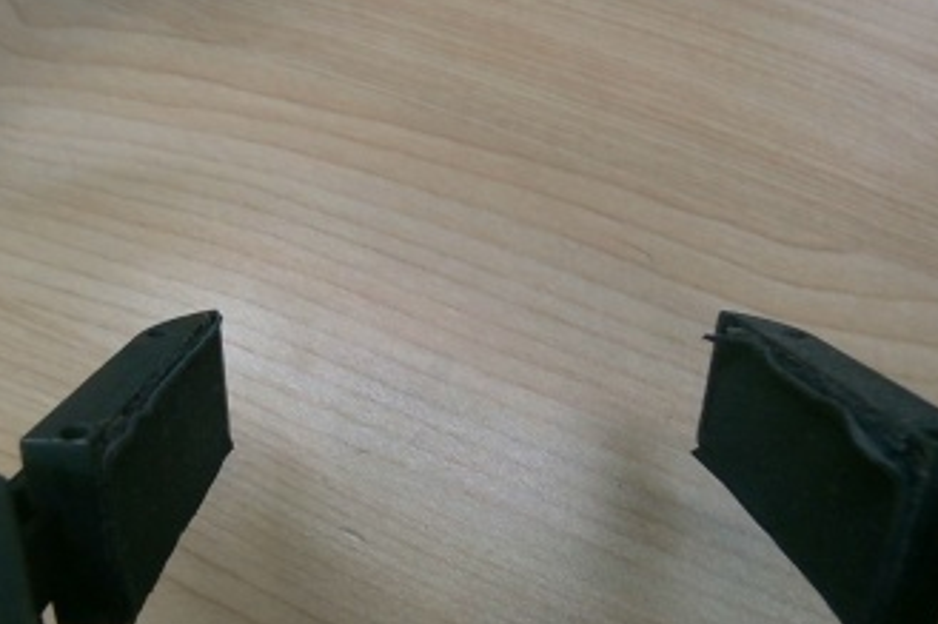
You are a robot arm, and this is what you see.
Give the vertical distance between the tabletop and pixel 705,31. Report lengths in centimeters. Its height is 0.0 centimeters.
